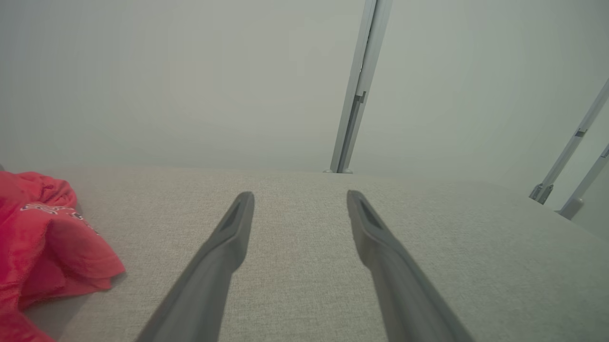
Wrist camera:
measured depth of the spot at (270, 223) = 29.4 cm
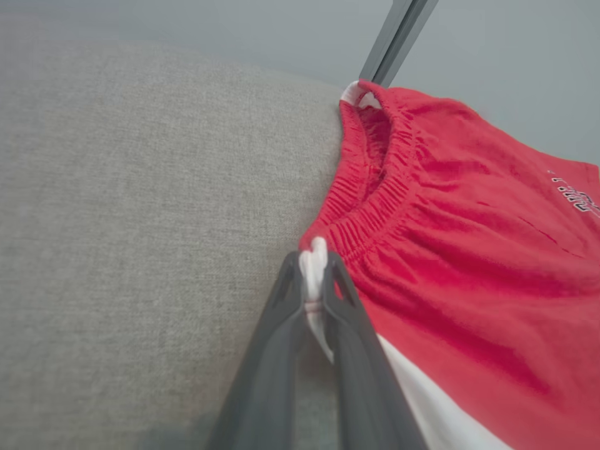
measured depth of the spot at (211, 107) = 18.2 cm
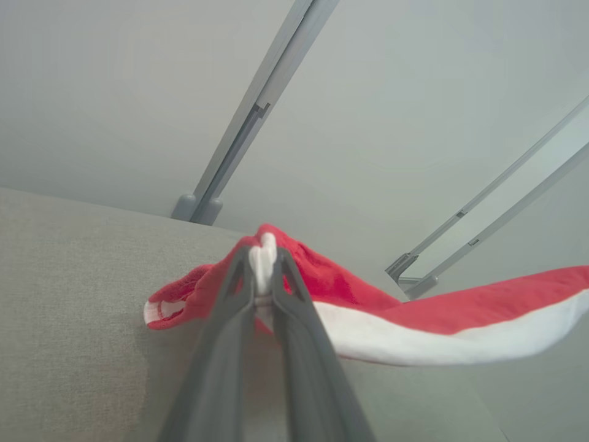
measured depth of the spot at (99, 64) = 42.0 cm
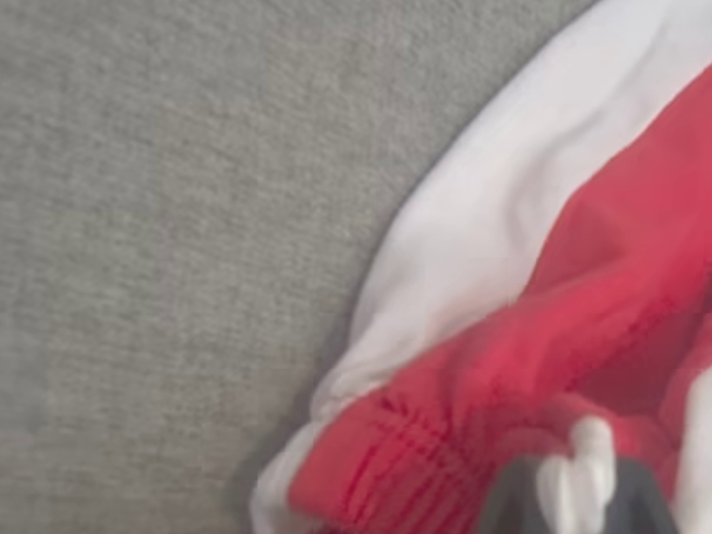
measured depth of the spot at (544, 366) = 14.1 cm
